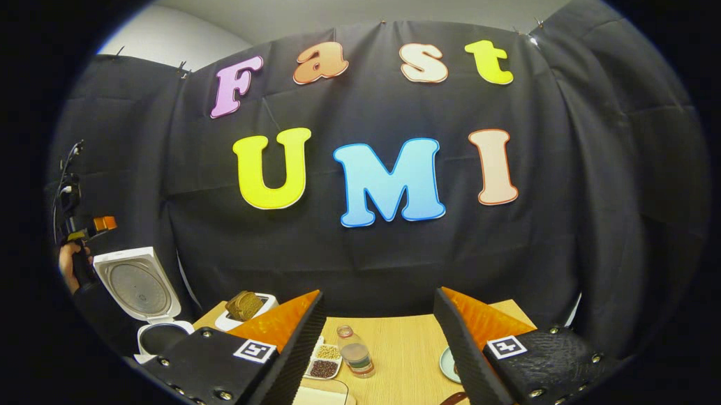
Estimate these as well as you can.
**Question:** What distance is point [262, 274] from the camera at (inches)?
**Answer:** ~31.0 in

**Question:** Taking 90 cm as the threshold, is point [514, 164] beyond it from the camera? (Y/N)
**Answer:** N

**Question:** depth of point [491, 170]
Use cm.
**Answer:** ~67.7 cm

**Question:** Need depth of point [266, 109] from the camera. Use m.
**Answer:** ~0.771 m

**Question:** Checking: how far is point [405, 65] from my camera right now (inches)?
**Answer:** ~28.2 in

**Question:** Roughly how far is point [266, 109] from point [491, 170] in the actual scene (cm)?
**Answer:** ~88.7 cm

